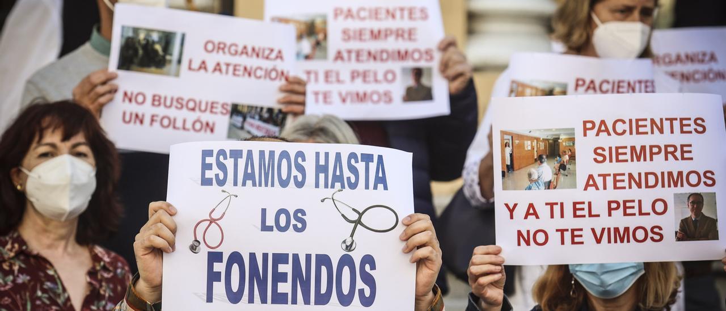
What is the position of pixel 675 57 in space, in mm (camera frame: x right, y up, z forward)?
(1724, 539, 5070)

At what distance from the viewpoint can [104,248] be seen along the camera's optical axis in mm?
4055

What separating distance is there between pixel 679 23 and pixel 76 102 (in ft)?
14.2

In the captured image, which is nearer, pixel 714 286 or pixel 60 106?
pixel 60 106

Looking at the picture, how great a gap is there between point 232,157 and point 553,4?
4.82 m

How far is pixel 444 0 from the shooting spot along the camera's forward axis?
6773 millimetres

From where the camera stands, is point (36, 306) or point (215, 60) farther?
point (215, 60)

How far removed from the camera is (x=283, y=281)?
2896 millimetres

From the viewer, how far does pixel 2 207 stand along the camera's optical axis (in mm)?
3869

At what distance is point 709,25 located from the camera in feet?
20.6

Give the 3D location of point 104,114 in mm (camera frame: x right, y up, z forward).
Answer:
(-1182, 185, 4199)

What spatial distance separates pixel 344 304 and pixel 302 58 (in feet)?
6.55

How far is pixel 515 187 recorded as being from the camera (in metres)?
3.19

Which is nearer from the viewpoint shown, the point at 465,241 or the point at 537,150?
the point at 537,150

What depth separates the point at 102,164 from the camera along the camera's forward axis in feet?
13.4

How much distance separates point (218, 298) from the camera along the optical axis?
2.88m

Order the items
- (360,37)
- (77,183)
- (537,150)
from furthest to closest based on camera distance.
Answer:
(360,37), (77,183), (537,150)

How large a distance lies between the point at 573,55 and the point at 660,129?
1045mm

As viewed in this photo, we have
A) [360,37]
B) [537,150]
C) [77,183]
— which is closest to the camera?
[537,150]

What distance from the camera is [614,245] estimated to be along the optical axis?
3205mm

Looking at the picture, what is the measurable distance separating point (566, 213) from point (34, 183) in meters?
2.13

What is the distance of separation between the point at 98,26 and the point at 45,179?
1.11m

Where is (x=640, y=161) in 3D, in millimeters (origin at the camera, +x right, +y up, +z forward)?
(978, -21, 3240)
